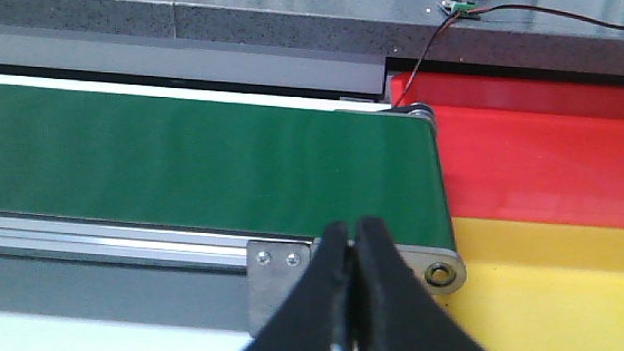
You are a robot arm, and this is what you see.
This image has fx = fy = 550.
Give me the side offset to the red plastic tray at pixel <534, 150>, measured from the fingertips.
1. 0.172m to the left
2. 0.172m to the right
2. 0.172m to the right
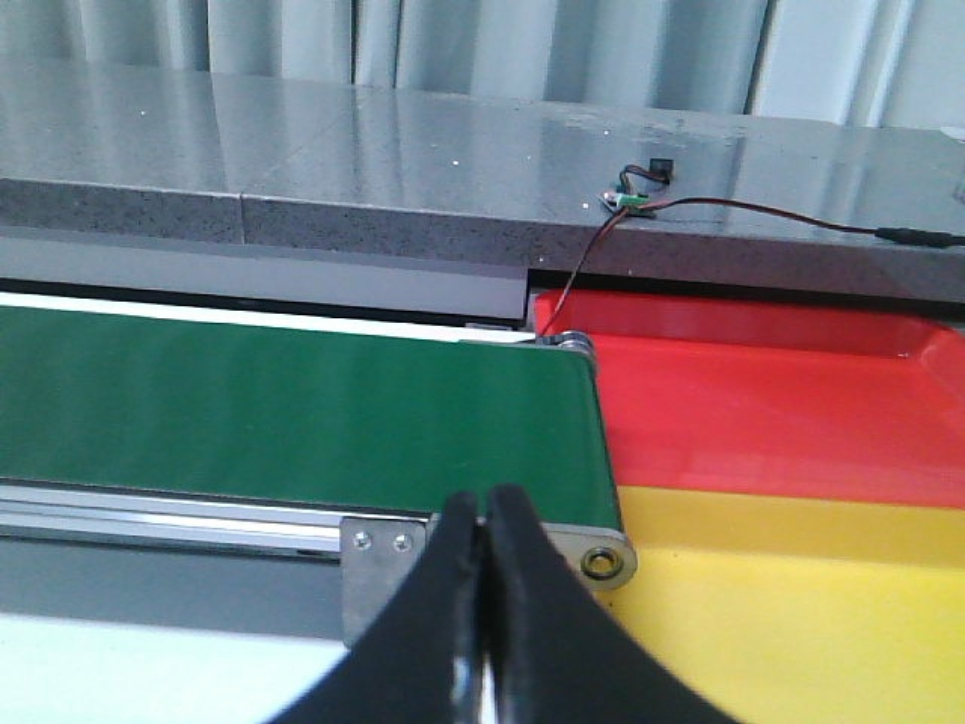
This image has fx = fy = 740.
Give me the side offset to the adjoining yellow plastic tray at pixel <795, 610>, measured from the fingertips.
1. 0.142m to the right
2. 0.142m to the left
1. 0.142m to the right
